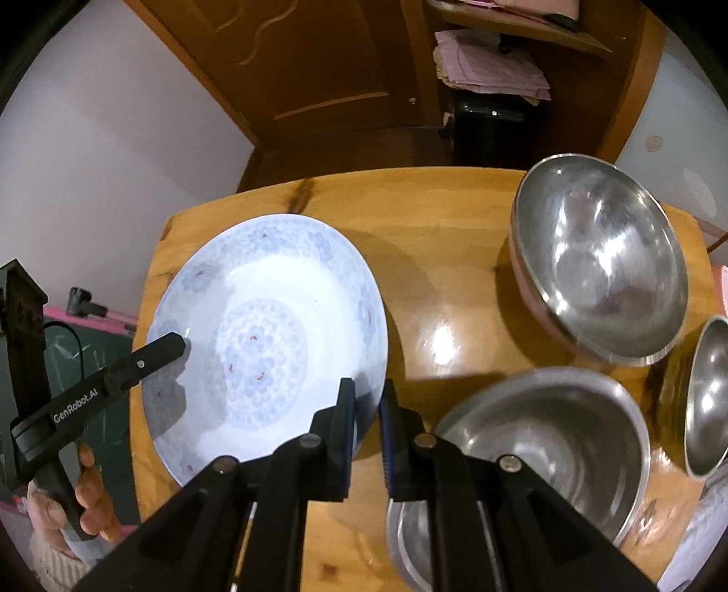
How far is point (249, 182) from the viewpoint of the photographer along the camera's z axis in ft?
3.830

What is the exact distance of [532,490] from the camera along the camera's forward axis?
0.051 metres

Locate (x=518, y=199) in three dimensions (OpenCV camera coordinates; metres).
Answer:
(0.075, -0.055, 0.112)

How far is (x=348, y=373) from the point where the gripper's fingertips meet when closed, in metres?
0.013

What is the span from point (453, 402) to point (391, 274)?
9.4 centimetres

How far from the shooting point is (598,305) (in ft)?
0.387

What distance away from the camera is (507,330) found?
160 mm

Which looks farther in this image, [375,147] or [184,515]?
[375,147]

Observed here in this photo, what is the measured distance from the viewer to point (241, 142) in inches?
42.32

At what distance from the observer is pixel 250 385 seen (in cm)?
15.5

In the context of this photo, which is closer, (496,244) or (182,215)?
(496,244)

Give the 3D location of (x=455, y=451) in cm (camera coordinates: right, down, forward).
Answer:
(2.6, 3.9, 6.9)

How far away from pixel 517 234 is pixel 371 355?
0.288 ft

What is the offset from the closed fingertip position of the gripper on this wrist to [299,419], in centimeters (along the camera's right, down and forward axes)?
(-3.6, 2.0, 0.9)

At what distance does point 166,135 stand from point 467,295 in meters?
1.125

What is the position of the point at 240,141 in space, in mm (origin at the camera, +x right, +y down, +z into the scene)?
(-603, -832, 1064)

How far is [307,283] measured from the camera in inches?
6.36

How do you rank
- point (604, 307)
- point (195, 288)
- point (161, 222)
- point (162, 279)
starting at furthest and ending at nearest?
point (161, 222) → point (162, 279) → point (195, 288) → point (604, 307)

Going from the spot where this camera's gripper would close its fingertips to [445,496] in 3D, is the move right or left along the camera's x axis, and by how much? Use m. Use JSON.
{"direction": "right", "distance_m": 0.017}

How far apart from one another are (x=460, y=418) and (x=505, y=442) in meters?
0.044

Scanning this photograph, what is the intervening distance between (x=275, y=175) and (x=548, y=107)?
1.158 m

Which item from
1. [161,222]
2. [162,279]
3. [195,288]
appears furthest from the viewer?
[161,222]

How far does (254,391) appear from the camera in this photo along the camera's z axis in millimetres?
153

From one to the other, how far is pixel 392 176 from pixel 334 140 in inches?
45.80

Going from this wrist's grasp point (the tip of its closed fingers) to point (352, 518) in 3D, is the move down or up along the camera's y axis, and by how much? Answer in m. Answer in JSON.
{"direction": "down", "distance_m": 0.106}

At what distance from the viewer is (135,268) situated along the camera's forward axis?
0.660 meters

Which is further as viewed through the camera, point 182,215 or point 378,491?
point 182,215
